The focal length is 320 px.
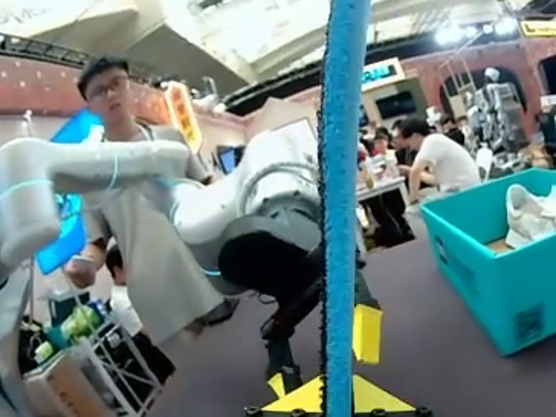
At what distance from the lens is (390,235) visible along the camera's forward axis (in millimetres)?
2608

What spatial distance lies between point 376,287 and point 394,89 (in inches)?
283.55

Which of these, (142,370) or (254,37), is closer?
(142,370)

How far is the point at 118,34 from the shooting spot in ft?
14.955

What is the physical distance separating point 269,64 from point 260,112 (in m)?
1.187

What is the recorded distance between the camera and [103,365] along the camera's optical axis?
1.681 m

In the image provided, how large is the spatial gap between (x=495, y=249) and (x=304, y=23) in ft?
23.934

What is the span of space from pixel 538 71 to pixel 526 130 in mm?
1927

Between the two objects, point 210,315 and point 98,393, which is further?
point 98,393

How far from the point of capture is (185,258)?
3.267ft

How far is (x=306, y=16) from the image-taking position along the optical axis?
621.6 cm

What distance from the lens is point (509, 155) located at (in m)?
3.813

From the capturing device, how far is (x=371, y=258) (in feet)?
2.807

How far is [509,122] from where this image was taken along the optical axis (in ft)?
12.052

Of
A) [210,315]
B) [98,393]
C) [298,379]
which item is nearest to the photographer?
[298,379]

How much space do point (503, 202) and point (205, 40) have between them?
6.784 metres

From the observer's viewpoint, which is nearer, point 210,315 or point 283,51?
point 210,315

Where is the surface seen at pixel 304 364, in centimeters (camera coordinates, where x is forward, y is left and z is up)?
(49.3, -3.8, -25.9)

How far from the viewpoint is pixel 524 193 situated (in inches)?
19.27

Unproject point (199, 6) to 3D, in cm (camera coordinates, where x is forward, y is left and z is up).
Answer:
(530.5, 171.3, 397.2)

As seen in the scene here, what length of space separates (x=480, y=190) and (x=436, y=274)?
209 mm

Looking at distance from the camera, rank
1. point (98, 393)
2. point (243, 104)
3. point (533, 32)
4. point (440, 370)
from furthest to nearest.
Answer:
1. point (243, 104)
2. point (533, 32)
3. point (98, 393)
4. point (440, 370)

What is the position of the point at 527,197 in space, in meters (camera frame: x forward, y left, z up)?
(0.452, -0.441, 0.037)
